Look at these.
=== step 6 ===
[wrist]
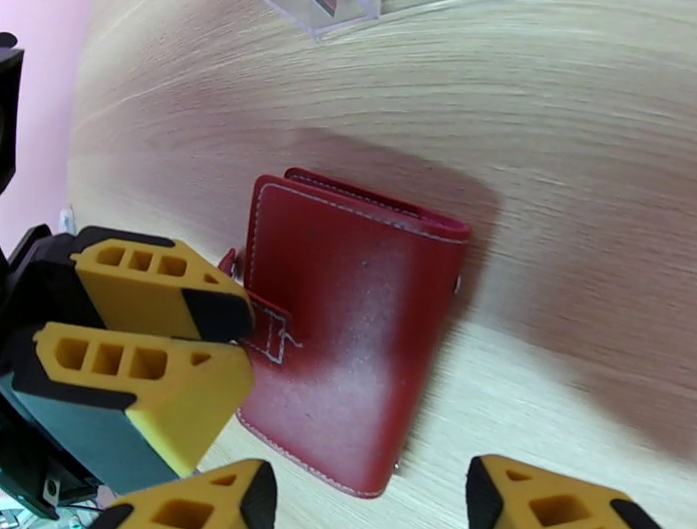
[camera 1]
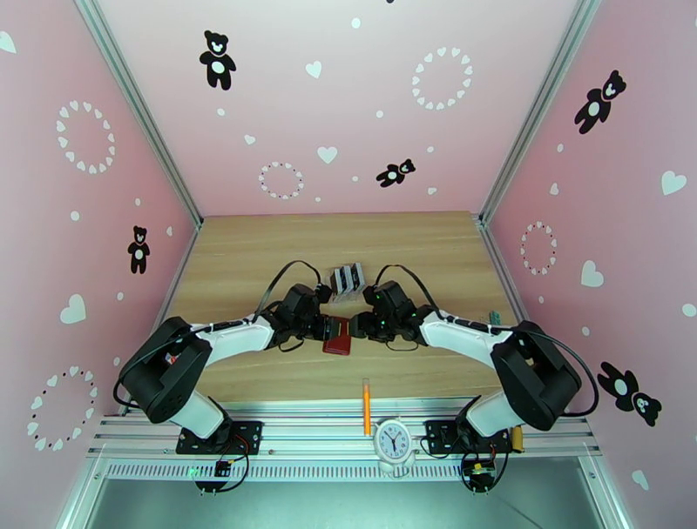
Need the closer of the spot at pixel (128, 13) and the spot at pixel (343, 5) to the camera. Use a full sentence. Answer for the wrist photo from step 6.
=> In the depth comparison of the spot at pixel (128, 13) and the spot at pixel (343, 5), the closer one is the spot at pixel (343, 5).
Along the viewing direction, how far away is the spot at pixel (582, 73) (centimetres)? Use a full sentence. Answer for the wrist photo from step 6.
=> The distance between the lens and the spot at pixel (582, 73) is 9.0 cm.
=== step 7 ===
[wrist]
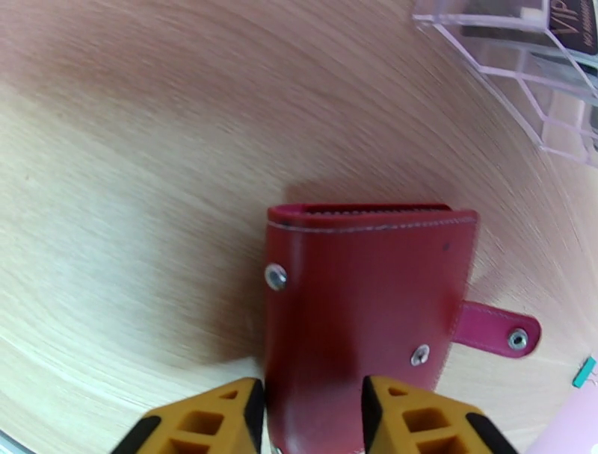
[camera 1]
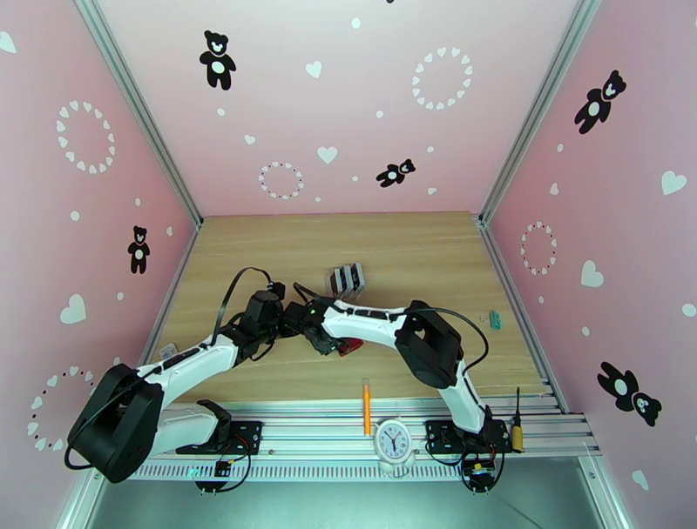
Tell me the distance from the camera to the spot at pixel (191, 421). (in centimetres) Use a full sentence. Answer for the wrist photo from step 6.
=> Along the camera's viewing axis, the spot at pixel (191, 421) is 10.3 cm out.
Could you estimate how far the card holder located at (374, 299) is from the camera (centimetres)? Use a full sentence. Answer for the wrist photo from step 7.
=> The picture puts the card holder located at (374, 299) at a depth of 8.7 cm.
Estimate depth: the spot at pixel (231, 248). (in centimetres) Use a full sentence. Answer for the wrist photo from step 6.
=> The z-distance from the camera to the spot at pixel (231, 248) is 19.6 cm.
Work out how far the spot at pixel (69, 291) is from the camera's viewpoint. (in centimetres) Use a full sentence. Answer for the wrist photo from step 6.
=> The z-distance from the camera to the spot at pixel (69, 291) is 12.2 cm.
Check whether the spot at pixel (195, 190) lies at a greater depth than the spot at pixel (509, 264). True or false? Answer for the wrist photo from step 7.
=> false
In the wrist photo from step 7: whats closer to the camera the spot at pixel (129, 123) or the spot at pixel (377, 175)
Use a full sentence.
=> When the spot at pixel (129, 123) and the spot at pixel (377, 175) are compared by distance to the camera, the closer is the spot at pixel (129, 123).
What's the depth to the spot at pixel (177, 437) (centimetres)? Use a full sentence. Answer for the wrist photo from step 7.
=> Looking through the camera, the spot at pixel (177, 437) is about 5.5 cm away.
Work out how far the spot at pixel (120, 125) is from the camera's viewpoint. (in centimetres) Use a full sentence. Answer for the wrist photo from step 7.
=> In camera coordinates, the spot at pixel (120, 125) has a depth of 7.1 cm.
